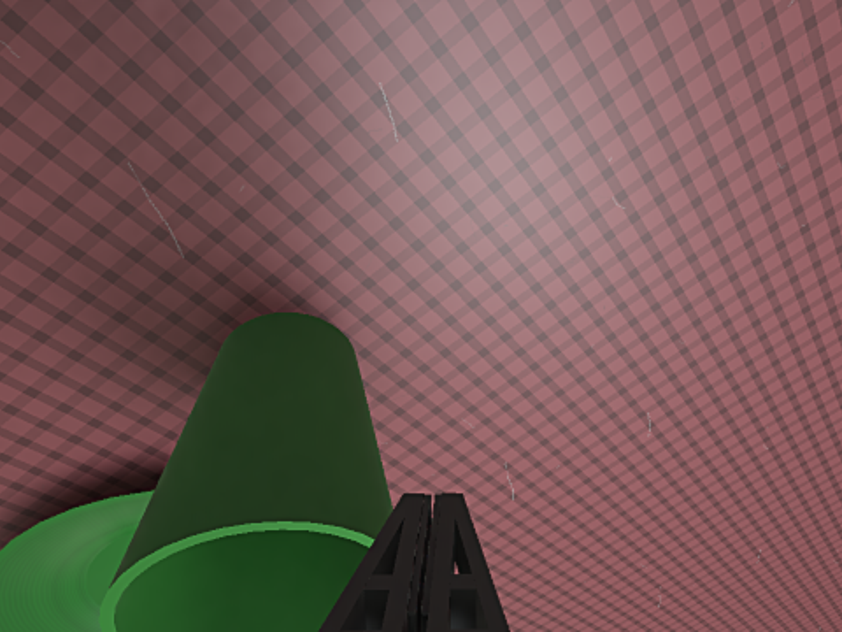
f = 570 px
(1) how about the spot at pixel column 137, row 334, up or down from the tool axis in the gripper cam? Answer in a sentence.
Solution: Move the hand up.
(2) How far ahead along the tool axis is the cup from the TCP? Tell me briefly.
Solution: Still 1.4 centimetres.
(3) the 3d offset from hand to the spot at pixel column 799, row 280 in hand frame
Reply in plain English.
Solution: About 16.2 centimetres to the right, 1.2 centimetres up and 14.7 centimetres forward.
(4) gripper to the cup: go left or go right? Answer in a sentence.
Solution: I'm going with left.
